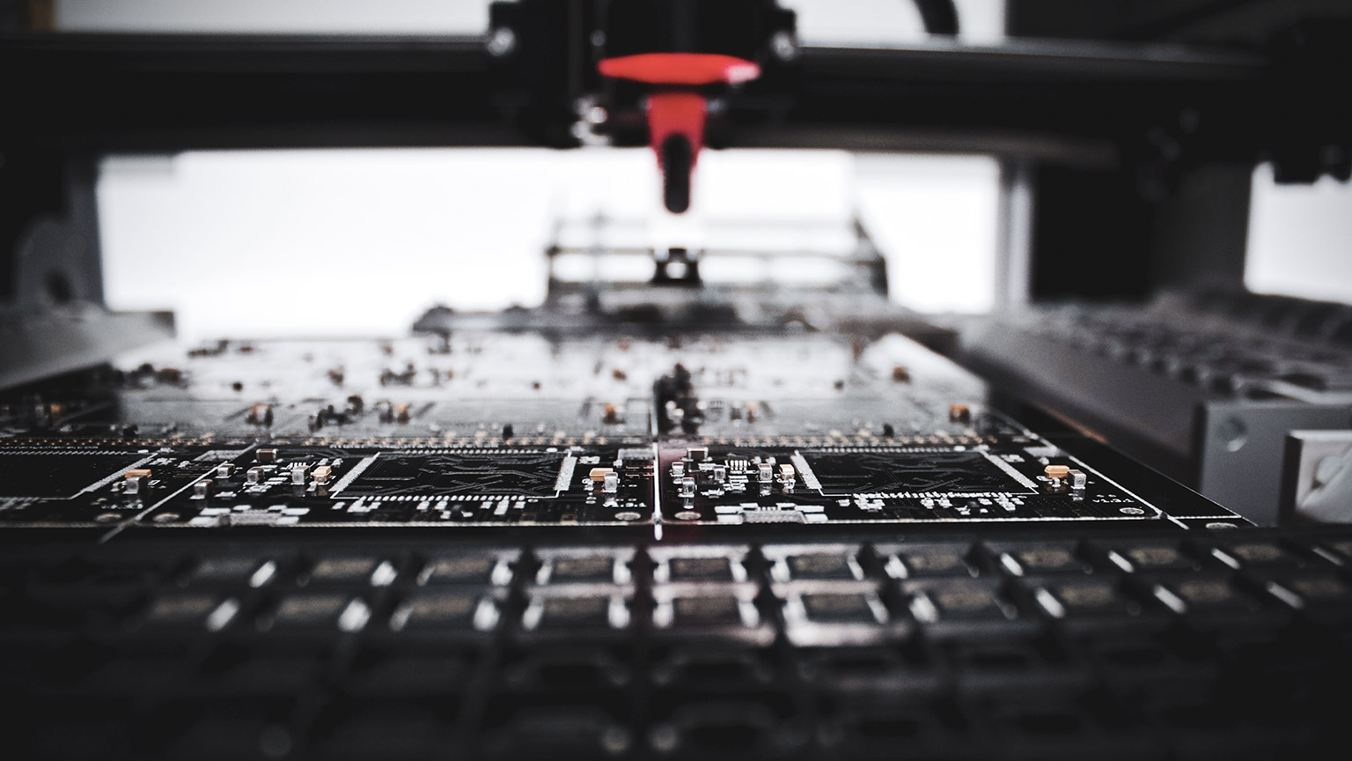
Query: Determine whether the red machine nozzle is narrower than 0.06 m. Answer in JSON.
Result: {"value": true}
